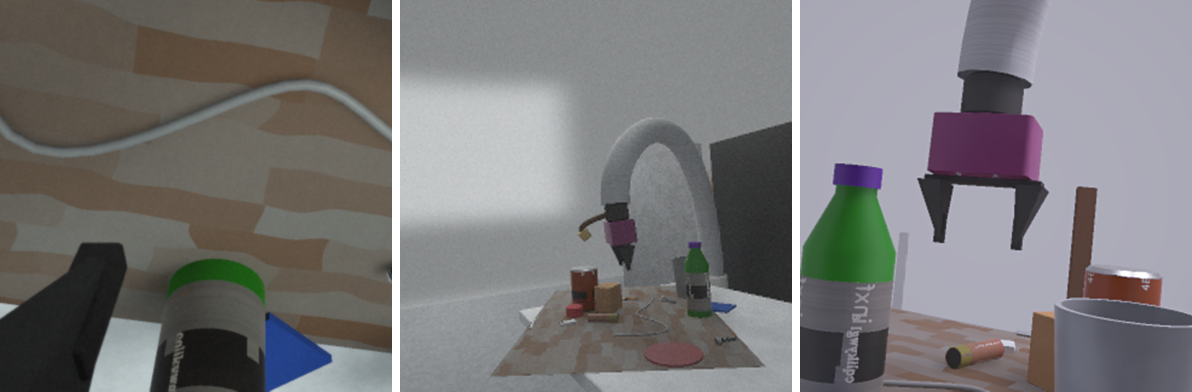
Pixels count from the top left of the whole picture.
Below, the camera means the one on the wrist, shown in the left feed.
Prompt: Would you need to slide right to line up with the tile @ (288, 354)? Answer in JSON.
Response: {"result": true}

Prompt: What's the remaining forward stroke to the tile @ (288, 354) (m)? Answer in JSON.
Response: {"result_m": 0.134}

